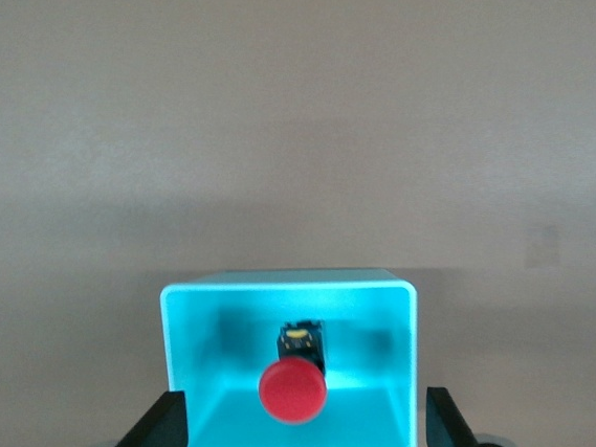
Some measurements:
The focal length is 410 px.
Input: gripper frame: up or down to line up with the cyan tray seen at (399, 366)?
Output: Down.
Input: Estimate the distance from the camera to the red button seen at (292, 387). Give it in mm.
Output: 224 millimeters.
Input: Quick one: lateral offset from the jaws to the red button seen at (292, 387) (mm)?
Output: 13 millimeters left.
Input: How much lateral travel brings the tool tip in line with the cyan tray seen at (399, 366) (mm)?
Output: 53 millimeters right.
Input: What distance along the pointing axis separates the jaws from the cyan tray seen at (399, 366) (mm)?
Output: 98 millimeters.
